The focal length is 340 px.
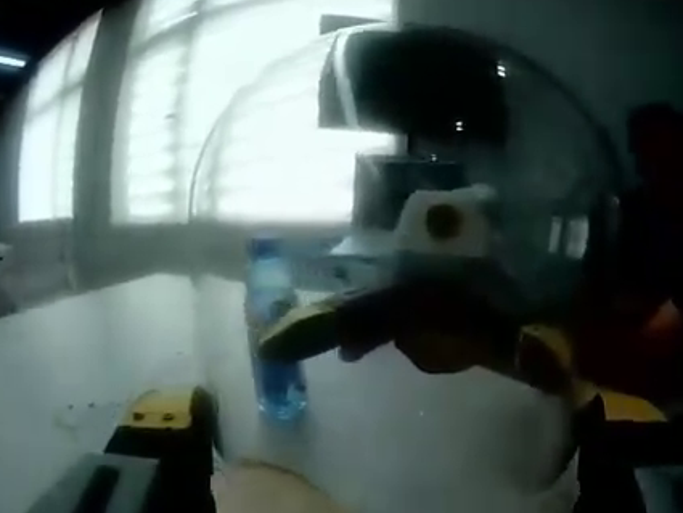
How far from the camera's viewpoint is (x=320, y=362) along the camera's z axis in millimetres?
525

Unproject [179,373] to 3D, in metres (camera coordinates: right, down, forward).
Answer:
(-0.260, 0.181, 0.469)

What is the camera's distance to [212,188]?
5.163ft

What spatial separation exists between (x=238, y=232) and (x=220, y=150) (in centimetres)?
41.3

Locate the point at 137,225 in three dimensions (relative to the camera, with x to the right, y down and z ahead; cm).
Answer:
(-123.1, -16.7, 176.4)

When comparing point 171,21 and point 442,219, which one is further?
point 171,21

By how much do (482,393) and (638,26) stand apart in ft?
5.149

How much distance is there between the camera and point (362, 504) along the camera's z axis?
235 millimetres

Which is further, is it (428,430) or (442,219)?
(428,430)

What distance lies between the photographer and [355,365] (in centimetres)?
51.2

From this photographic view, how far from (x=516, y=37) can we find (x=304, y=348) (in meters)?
1.365

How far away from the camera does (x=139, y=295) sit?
2.939ft

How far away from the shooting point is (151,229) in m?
1.728

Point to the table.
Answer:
(20,388)

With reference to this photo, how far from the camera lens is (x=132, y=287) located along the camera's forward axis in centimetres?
98.7

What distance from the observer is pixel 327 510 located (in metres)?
0.216

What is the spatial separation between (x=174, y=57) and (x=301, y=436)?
2.102m

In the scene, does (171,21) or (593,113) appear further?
(171,21)
